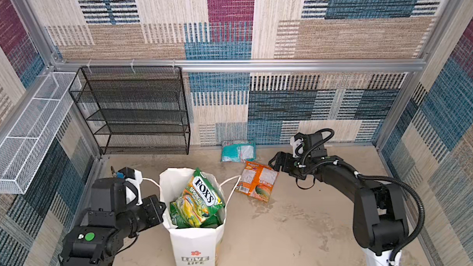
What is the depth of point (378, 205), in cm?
65.8
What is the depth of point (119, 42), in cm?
91.9
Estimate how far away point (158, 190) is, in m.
0.765
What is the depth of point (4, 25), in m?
0.763
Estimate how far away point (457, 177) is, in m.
0.862
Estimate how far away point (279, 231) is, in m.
0.991
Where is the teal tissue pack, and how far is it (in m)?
(230, 152), 1.188 m
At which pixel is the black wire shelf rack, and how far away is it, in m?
(128, 110), 1.125 m
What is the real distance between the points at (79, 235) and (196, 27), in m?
0.695
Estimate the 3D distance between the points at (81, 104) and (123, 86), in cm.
18.4
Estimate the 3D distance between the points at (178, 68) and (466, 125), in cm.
85.8
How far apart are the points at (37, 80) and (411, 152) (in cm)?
127.2
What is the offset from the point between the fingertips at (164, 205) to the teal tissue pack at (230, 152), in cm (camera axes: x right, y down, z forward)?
17.2, -17.0, 43.6
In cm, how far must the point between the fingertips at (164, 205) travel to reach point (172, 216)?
11.1
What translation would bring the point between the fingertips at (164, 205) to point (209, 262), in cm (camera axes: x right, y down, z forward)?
11.1, 16.3, 5.8
